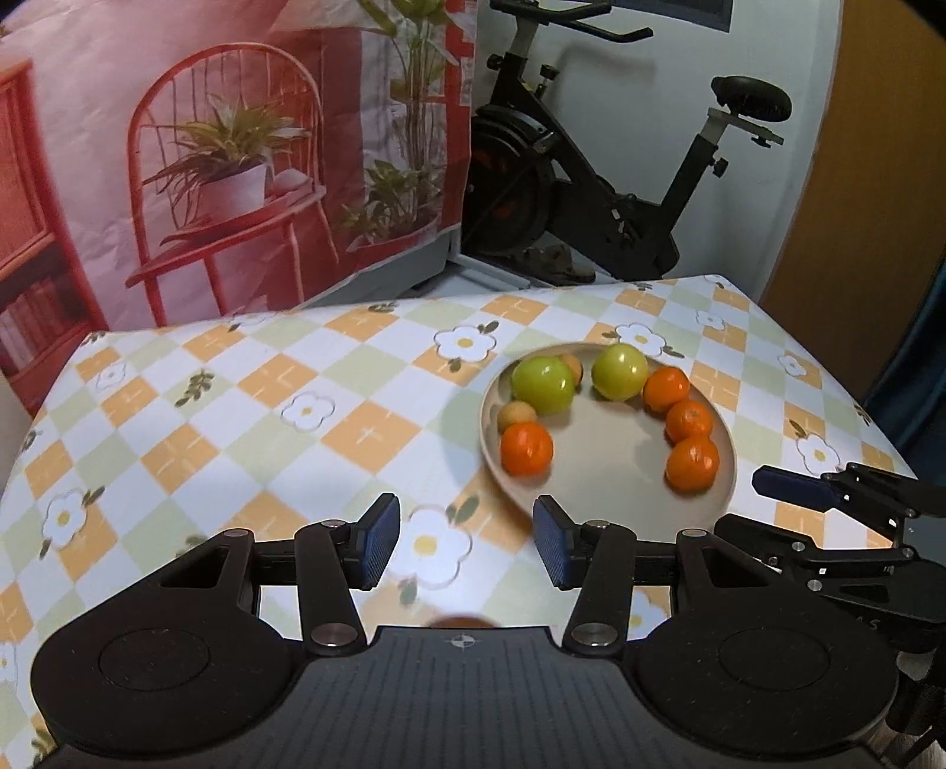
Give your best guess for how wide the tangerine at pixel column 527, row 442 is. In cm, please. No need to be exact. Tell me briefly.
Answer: Best guess: 4 cm.
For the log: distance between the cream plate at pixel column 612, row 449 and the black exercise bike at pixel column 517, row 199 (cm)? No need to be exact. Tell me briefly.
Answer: 112 cm or so.
